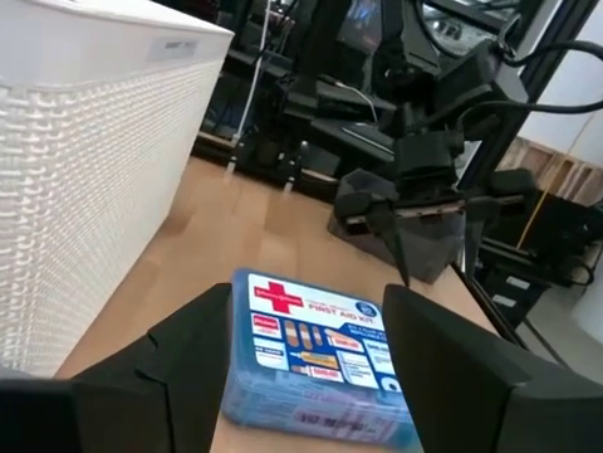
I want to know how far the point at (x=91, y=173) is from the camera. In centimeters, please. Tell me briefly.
The point at (x=91, y=173) sits about 18 centimetres away.
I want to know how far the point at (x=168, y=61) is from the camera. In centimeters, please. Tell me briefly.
The point at (x=168, y=61) sits about 23 centimetres away.
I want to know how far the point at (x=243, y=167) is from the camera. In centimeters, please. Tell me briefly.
The point at (x=243, y=167) sits about 81 centimetres away.
